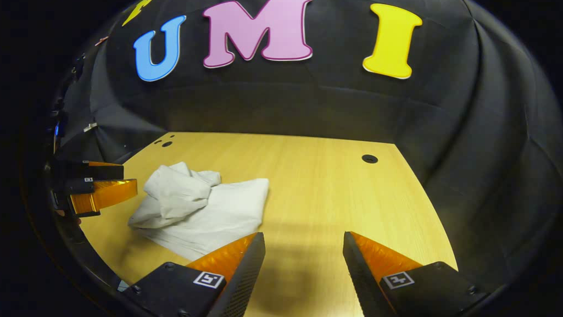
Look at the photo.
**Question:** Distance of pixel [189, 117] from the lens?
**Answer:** 73.7 centimeters

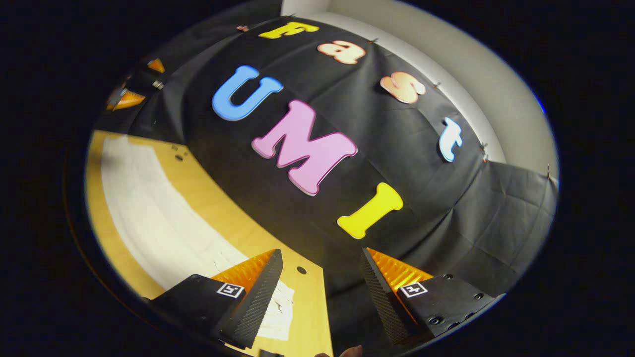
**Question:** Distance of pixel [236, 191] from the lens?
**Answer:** 72.8 centimeters

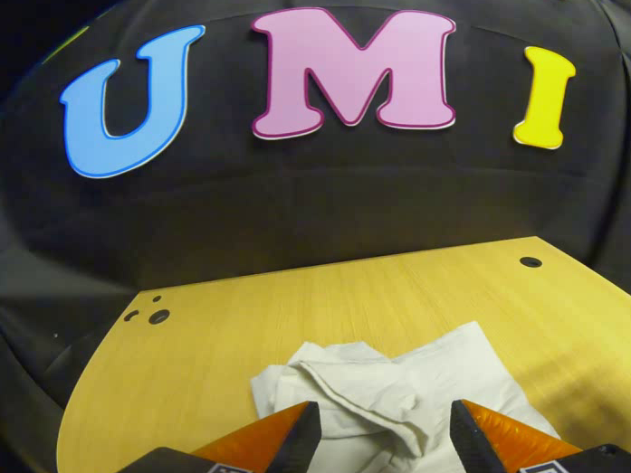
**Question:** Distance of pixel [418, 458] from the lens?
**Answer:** 16.8 centimeters

